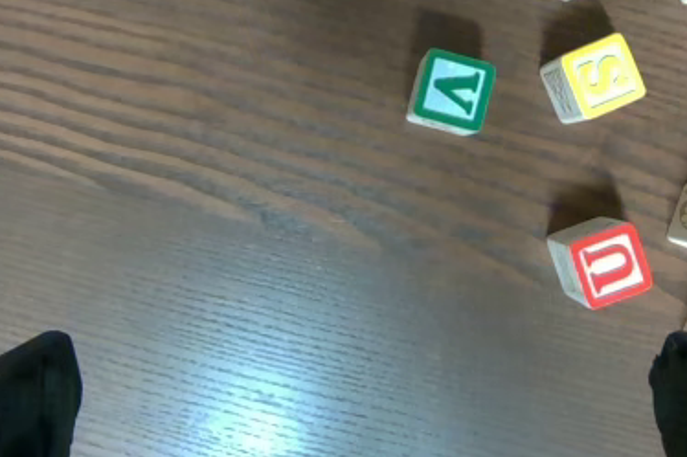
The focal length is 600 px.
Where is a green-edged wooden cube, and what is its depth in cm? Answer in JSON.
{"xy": [456, 79], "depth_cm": 25.7}
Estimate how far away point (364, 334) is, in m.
0.284
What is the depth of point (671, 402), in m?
0.094
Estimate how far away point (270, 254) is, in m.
0.284
